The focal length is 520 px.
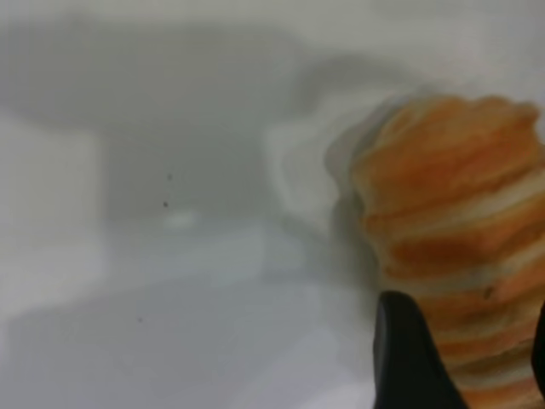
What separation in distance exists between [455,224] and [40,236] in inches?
4.54

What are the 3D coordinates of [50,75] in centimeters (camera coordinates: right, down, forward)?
(-6.4, -3.8, 14.8)

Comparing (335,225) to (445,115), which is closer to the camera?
(445,115)

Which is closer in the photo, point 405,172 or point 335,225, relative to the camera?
point 405,172

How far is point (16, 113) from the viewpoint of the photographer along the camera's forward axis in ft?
0.48

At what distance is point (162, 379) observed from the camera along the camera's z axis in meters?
0.17

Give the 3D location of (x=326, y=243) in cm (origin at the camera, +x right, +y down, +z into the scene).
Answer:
(1.6, 1.1, 17.4)

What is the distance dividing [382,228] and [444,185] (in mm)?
20

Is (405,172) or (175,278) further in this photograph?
(175,278)

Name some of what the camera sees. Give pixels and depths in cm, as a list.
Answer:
- striped bread (460,221): 13.5 cm

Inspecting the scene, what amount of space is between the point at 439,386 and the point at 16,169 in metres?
0.12

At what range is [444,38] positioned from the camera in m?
0.17

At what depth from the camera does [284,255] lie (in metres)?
0.17

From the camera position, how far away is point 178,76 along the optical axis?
15.6 centimetres

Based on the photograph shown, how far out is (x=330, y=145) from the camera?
17.0 centimetres

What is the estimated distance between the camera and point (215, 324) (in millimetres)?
168

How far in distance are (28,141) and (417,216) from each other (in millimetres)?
109

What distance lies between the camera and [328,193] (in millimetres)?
172
